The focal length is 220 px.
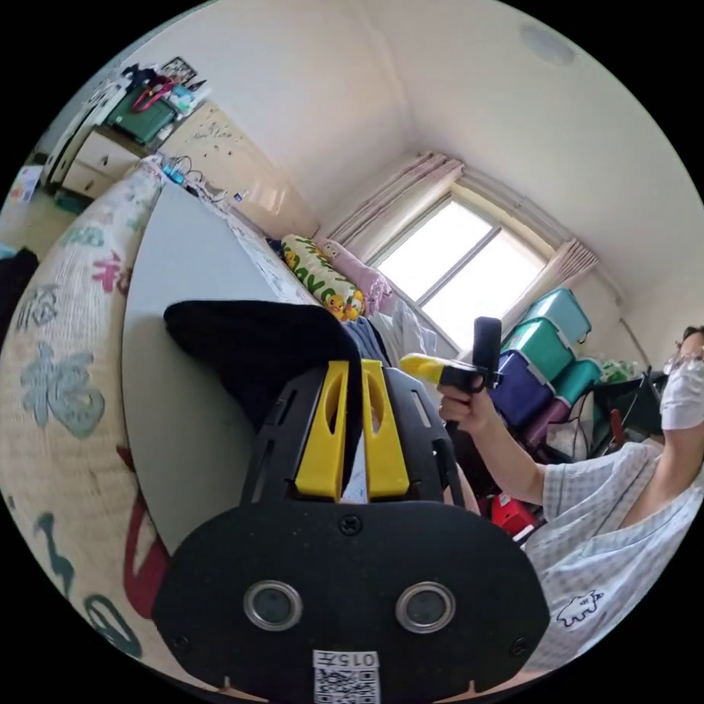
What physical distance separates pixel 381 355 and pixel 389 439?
1.768 ft

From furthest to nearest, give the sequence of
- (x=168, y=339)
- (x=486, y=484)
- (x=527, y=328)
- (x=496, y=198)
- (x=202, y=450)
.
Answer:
(x=496, y=198) → (x=527, y=328) → (x=486, y=484) → (x=168, y=339) → (x=202, y=450)

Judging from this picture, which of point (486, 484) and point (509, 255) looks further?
point (509, 255)

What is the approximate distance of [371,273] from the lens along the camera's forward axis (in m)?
1.643

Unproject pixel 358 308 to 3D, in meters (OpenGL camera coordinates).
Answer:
(0.048, 0.343, -1.667)

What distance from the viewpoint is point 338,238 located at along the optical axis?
222.6 cm

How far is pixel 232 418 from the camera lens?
0.187 metres

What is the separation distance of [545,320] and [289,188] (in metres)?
2.560

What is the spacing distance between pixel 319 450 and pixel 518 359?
1420 millimetres

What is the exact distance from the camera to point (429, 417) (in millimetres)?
82

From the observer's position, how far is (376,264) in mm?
2360

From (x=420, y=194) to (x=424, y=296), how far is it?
3.979 ft

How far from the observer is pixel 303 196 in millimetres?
2036

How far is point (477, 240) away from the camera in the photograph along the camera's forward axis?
1.977m

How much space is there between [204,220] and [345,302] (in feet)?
3.394

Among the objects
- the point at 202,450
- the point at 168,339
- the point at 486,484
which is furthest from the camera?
the point at 486,484

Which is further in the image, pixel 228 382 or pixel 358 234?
pixel 358 234

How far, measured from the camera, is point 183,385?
16.2 cm

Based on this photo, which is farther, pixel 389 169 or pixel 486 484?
pixel 389 169

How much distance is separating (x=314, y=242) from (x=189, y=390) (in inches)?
80.92

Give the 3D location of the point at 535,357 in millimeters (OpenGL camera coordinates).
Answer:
(1131, -27, -1032)

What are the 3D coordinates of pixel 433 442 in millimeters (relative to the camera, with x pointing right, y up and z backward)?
(30, -34, -73)

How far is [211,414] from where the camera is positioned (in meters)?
0.168
